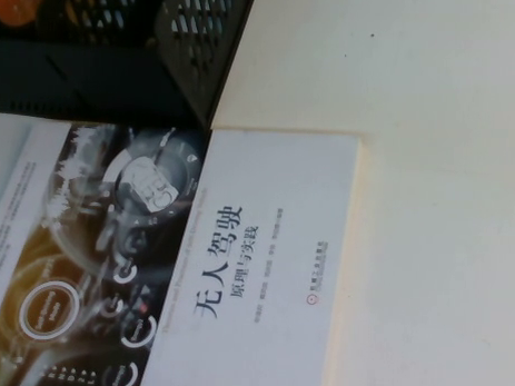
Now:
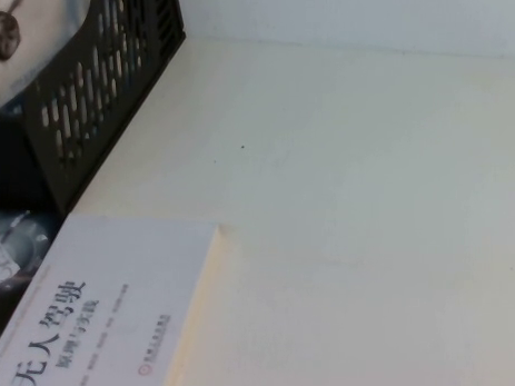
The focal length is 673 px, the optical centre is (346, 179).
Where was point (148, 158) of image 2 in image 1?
[277, 54]
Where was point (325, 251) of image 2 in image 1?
[474, 162]
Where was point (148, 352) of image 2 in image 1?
[313, 280]
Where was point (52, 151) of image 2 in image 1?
[187, 69]
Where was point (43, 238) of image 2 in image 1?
[194, 158]
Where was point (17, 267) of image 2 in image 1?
[175, 191]
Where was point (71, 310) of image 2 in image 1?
[234, 237]
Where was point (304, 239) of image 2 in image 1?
[450, 148]
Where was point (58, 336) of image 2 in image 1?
[227, 264]
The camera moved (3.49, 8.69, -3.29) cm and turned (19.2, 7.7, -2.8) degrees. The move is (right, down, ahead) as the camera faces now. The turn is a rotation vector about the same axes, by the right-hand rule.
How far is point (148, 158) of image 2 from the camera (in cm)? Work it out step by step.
Match in image 1: (277, 54)
Lens distortion: small
With the camera's turn undone = (277, 54) rotated by (-19.2, -7.7, 2.8) degrees = (184, 276)
Shift in y = 276 − 158 = 118 px
Pixels from centre = 276 − 179 = 97 px
Depth = (focal length × move down − pixels from centre × move ahead) / shift = (673 × 8.69 − 97 × (-3.29)) / 118 = (5848.37 − (-319.13)) / 118 = 6167.5 / 118 = 52.3 cm
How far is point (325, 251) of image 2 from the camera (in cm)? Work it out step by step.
Match in image 1: (474, 162)
Lens distortion: small
With the camera's turn undone = (474, 162) rotated by (-19.2, -7.7, 2.8) degrees = (380, 397)
Shift in y = 397 − 251 = 146 px
Pixels from centre = 397 − 179 = 218 px
Depth = (focal length × move down − pixels from centre × move ahead) / shift = (673 × 8.69 − 218 × (-3.29)) / 146 = (5848.37 − (-717.22)) / 146 = 6565.59 / 146 = 45.0 cm
